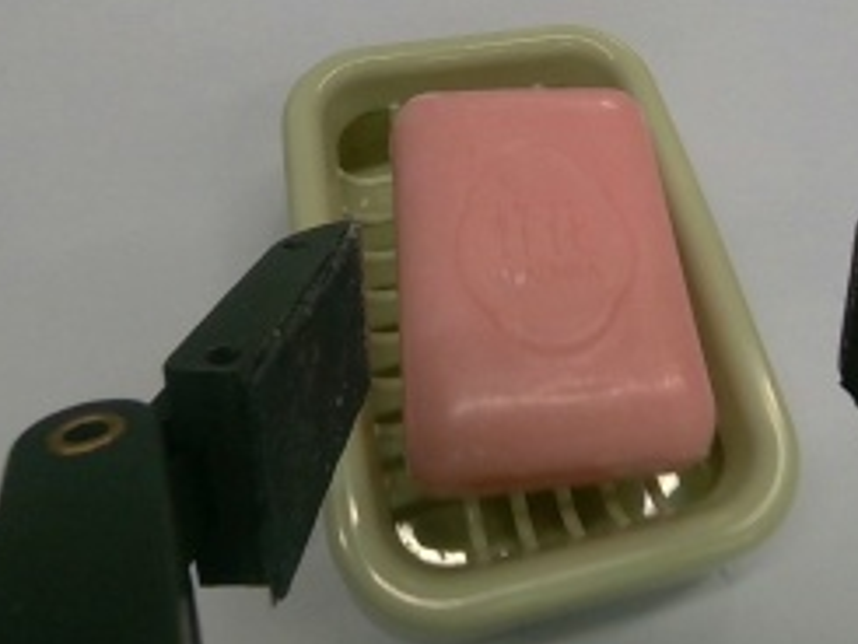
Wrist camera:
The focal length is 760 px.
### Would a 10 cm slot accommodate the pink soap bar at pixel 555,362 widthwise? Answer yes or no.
Yes.

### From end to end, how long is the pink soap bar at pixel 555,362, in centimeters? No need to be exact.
Somewhere around 8 cm.

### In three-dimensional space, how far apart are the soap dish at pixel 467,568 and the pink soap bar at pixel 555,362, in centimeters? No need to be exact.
Roughly 4 cm.

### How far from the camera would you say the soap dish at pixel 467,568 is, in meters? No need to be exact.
About 0.12 m from the camera.

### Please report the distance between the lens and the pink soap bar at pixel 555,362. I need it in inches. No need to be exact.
Its depth is about 5 in.

